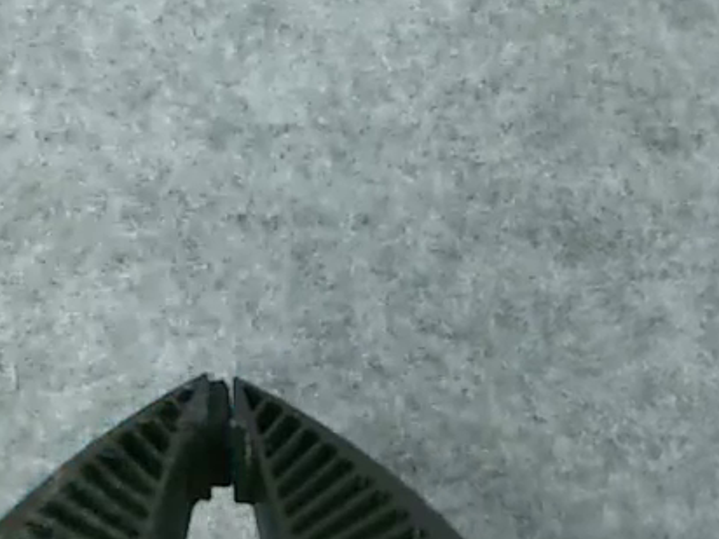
Q1. What distance is the spot at (32, 218) from the camera at in cm? Don't use digits.
A1. sixteen centimetres

Q2. From where this photo was taken, how far away is the spot at (597, 95) in cm? Don't use digits.
A2. eighteen centimetres

Q3. depth from camera for the spot at (440, 461)
(Unit: cm) Don't use digits.
A3. sixteen centimetres

Q4. From where this photo was taken, how far away is the spot at (569, 149) in cm? Don't use digits.
A4. eighteen centimetres

Q5. Checking: how far is the spot at (206, 396) from my camera right now in cm? Don't use digits.
A5. twelve centimetres

